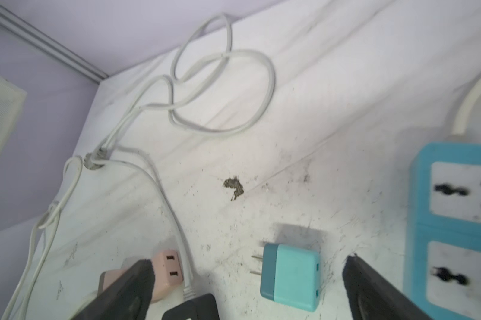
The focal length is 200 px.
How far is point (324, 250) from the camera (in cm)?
18.4
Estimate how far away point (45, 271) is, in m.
0.414
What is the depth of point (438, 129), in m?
0.171
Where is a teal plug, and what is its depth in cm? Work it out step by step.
Location: (290, 265)
Edges: (261, 270), (320, 283)
Span in the image = √((320 - 261)² + (283 - 270)²) = 60 px
Actual span ≈ 4.8 cm
Depth = focal length × actual span / span in the image = 200 × 4.8 / 60 = 16.0 cm
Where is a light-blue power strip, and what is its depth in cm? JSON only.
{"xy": [467, 268], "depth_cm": 11.9}
